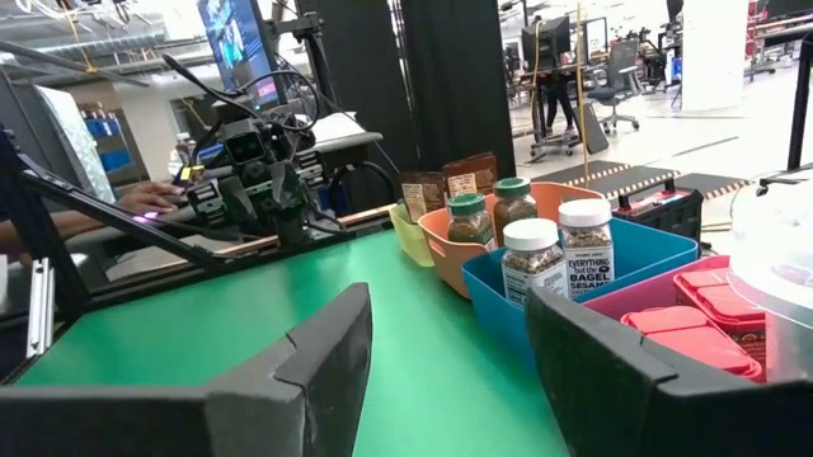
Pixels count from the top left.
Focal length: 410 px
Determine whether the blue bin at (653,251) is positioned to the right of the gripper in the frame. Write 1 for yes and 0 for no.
1
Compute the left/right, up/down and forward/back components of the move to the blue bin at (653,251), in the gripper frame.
right by 23.0 cm; down by 10.6 cm; forward by 27.9 cm
